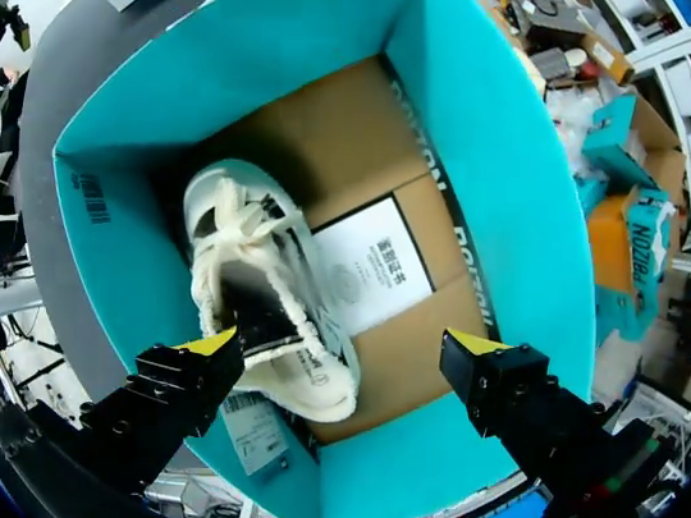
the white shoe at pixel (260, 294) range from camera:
19.6 centimetres.
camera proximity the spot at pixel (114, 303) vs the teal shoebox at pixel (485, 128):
The spot at pixel (114, 303).
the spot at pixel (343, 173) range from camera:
24.9 centimetres.
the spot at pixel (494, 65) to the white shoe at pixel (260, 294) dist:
22.4 centimetres.
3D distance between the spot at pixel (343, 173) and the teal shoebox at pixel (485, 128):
13.9 centimetres.
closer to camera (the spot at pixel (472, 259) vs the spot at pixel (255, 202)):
The spot at pixel (255, 202).
